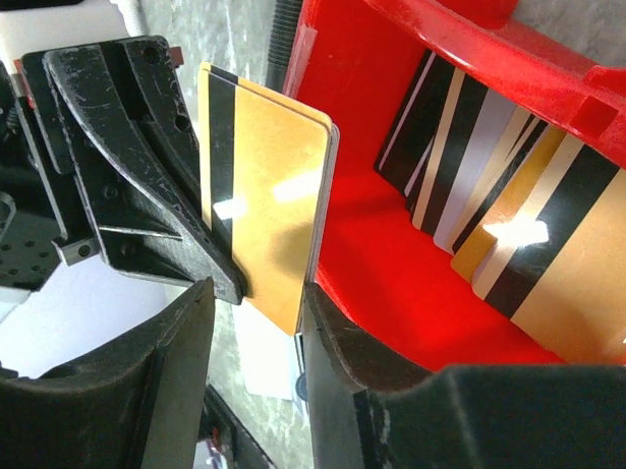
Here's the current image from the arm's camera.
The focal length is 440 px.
<question>What's nearer the camera in this picture, pixel (22, 218) or pixel (240, 164)?</question>
<answer>pixel (240, 164)</answer>
<question>What's the distance to pixel (70, 344) from the camera position? Roughly is fine.</question>
<answer>0.82 metres</answer>
<question>Report the depth value at pixel (17, 76). Roughly is fine.</question>
<answer>0.17 metres</answer>
